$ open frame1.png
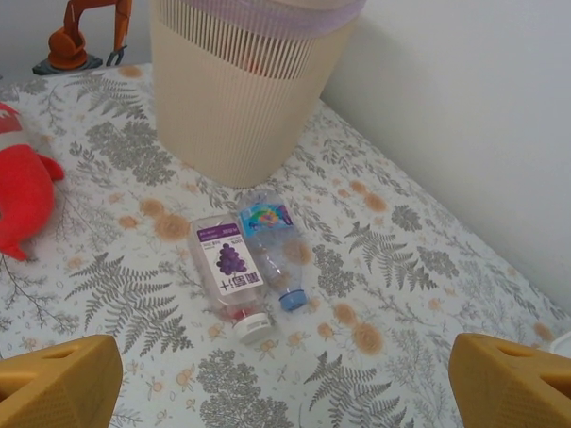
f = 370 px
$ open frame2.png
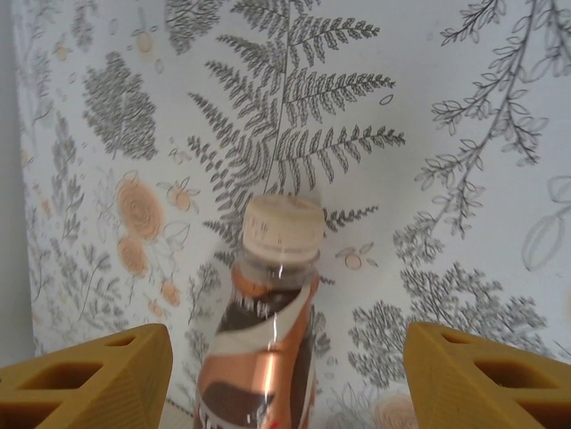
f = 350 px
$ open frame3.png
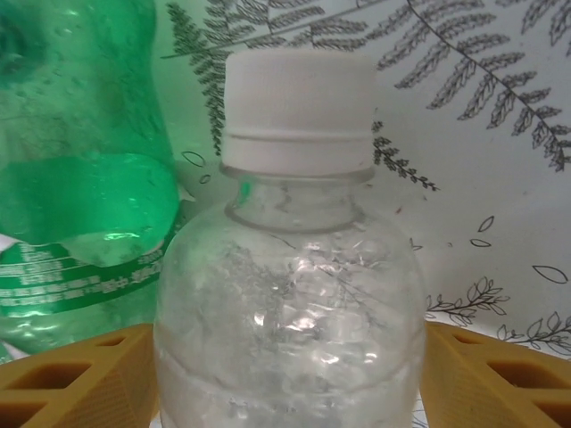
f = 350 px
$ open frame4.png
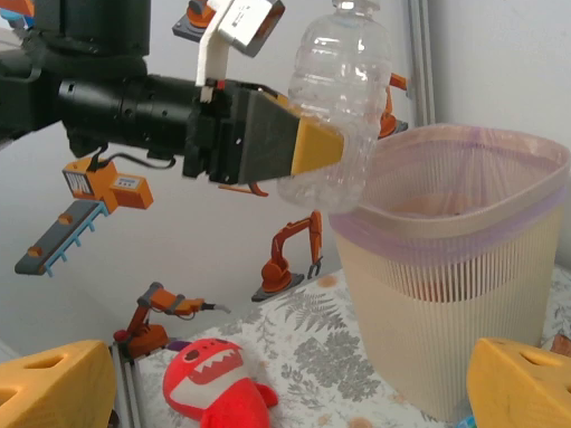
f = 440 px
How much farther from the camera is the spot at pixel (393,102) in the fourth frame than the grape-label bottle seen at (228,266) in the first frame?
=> 47.7 cm
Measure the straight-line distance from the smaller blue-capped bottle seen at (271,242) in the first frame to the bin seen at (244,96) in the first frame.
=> Around 18.0 cm
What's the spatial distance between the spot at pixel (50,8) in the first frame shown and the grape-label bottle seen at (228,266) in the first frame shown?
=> Around 55.0 cm
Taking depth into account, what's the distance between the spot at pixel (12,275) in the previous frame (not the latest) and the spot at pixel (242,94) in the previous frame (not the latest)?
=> Around 6.8 cm
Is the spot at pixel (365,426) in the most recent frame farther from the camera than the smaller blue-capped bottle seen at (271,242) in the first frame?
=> Yep
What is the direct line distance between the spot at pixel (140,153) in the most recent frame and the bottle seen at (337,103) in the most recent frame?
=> Around 52.0 cm
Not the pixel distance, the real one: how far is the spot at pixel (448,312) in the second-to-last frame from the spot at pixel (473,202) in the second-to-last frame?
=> Around 3.4 cm
